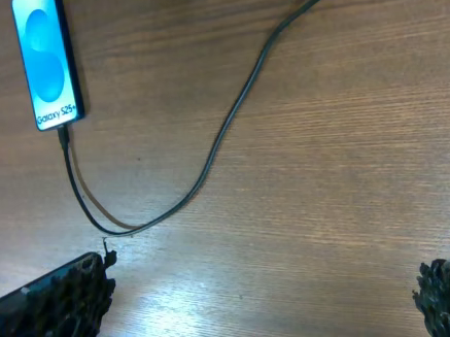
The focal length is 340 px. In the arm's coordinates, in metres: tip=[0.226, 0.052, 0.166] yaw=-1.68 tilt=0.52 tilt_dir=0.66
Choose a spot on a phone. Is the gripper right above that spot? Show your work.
Phone: pixel (39, 18)
Where the gripper would land: (356, 183)
Error right in the picture ≈ -0.346 m
Error up in the picture ≈ 0.165 m
Picture right, in the arm's axes = (cos(yaw), sin(yaw)) = (cos(-1.68), sin(-1.68)) = (-0.109, -0.994)
Picture up, in the arm's axes = (-sin(yaw), cos(yaw)) = (0.994, -0.109)
Move = error right × picture right + error up × picture up = -0.346 × (-0.109, -0.994) + 0.165 × (0.994, -0.109) = (0.202, 0.326) m
Target = tip + move = (0.226, 0.052) + (0.202, 0.326) = (0.428, 0.378) m
Distance to move = √(0.202² + 0.326²) = 0.384 m
Lined up (within 0.02 m)? 0.384 ≥ 0.02, so no
